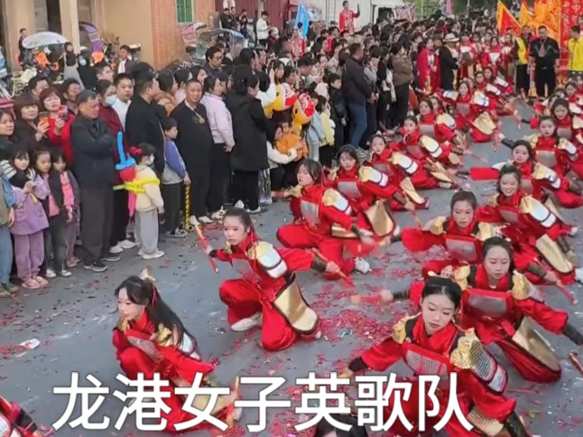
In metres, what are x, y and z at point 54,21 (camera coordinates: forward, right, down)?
(15.27, -4.61, -3.84)

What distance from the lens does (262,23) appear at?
17.7 m

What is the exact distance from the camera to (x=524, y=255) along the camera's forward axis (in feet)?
17.1

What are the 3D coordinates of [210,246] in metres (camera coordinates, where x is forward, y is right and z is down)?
(6.60, -0.67, 0.24)

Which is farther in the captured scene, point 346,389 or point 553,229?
point 553,229

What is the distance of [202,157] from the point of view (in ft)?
22.8

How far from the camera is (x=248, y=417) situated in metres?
3.95

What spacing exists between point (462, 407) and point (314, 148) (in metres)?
5.57

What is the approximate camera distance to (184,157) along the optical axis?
22.7 ft

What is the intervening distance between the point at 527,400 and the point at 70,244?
3.58m

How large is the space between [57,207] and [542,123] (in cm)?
476

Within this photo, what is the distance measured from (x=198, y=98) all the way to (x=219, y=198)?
1.05m

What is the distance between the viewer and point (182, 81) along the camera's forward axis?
7195mm

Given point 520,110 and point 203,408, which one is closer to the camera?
point 203,408

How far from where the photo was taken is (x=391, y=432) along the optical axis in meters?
3.63

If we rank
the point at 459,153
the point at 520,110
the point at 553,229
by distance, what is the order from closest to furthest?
the point at 553,229 → the point at 459,153 → the point at 520,110

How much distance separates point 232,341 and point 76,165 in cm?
196

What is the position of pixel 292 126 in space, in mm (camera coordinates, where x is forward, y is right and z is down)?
(8049, 14, -932)

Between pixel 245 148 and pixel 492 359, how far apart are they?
14.5 ft

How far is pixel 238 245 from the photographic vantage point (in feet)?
15.2

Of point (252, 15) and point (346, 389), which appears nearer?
point (346, 389)

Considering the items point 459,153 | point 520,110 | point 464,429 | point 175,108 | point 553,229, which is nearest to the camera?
point 464,429

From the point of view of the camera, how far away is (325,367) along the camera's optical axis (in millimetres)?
4494
